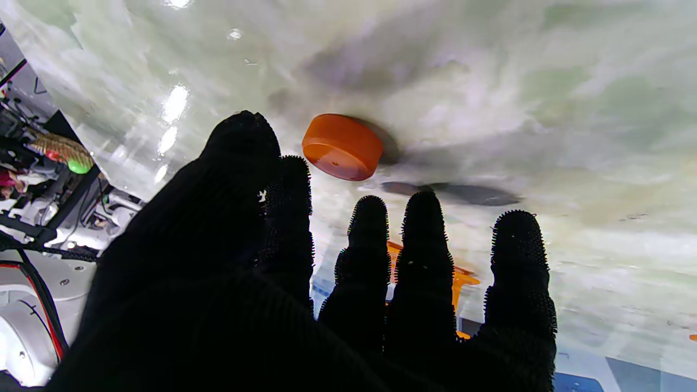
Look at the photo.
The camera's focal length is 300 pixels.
Could you figure out which of the loose orange cap at (x=342, y=146) and pixel (x=365, y=62) is farther away?
the loose orange cap at (x=342, y=146)
Could you figure out which of pixel (x=592, y=146) and pixel (x=104, y=231) is farther away?
pixel (x=104, y=231)
Could you figure out which of pixel (x=605, y=281) and pixel (x=456, y=126) is farther away?
pixel (x=605, y=281)
Could you figure out which of pixel (x=287, y=148) and pixel (x=653, y=180) is farther away?
pixel (x=287, y=148)
